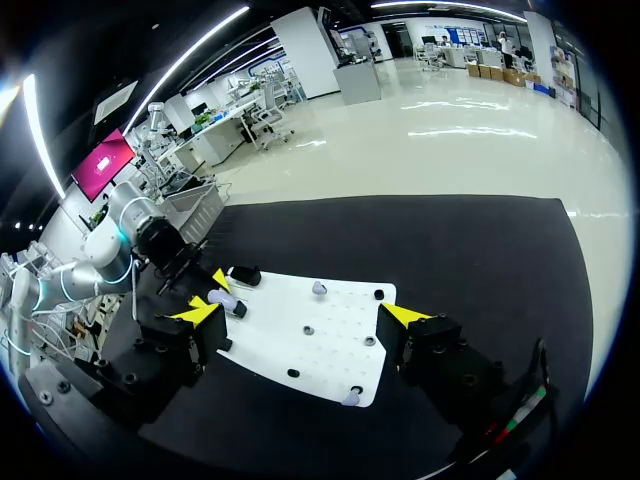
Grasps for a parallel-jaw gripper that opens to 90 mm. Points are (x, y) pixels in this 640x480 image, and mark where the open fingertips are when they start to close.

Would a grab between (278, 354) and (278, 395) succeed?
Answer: No

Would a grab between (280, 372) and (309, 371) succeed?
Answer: Yes

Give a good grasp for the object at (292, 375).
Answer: [[285, 371], [305, 374]]

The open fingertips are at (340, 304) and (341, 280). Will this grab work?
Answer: No

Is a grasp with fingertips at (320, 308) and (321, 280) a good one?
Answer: Yes

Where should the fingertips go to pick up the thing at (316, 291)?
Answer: [[323, 305], [324, 282]]

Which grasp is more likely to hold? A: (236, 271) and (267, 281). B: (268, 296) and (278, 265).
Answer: A

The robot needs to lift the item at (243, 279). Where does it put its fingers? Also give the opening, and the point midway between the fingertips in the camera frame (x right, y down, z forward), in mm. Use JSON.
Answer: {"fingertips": [[232, 281], [268, 267]], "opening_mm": 75, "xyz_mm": [-100, 71, 348]}

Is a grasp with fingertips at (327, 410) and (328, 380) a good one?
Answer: No

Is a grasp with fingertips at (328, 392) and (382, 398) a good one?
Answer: Yes

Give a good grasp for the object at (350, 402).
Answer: [[337, 393], [372, 395]]

